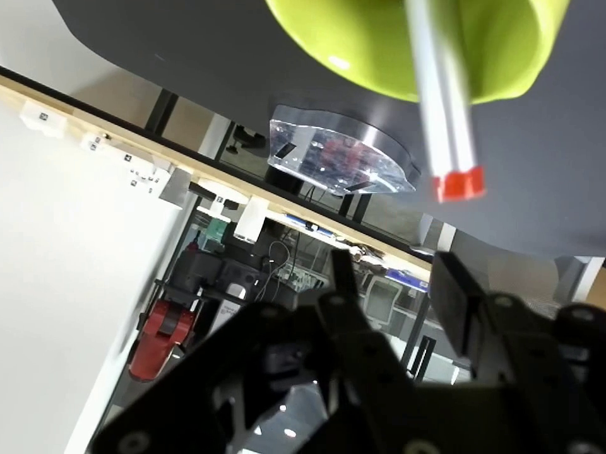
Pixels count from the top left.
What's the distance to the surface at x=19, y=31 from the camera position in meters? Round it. 1.9 m
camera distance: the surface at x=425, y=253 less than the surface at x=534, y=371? no
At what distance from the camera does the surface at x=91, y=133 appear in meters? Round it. 1.6 m
